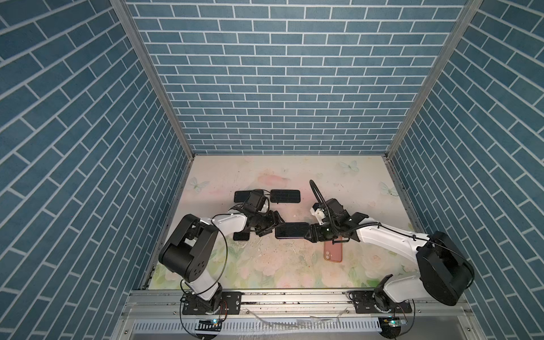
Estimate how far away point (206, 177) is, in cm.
112.8
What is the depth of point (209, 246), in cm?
48.0
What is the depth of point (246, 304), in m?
0.761
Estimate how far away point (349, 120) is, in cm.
109.1
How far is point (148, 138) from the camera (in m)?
0.879
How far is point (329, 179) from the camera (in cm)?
112.2
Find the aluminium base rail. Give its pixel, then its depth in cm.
(278, 312), 74.3 cm
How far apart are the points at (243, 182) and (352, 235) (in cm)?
65.1
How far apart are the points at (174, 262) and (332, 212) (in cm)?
47.5
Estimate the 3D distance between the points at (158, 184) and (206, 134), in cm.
37.0
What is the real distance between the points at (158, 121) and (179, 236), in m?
0.694
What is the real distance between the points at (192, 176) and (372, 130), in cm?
101.4
